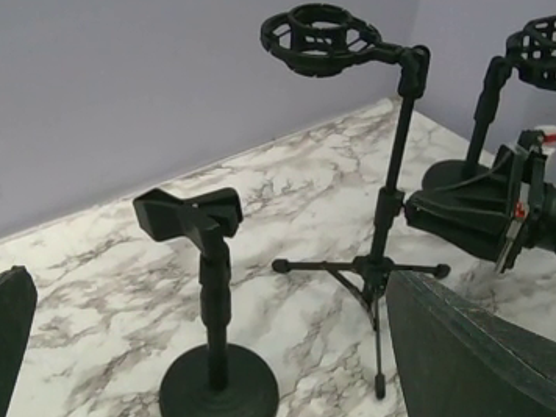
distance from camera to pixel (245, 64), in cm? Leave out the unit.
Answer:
82.1
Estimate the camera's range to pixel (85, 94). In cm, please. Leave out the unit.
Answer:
69.5
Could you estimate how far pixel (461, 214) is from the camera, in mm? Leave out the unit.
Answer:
544
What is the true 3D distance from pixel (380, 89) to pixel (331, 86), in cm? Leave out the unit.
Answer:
11.7
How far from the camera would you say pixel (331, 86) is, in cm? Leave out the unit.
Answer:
94.9
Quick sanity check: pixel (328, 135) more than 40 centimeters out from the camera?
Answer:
Yes.
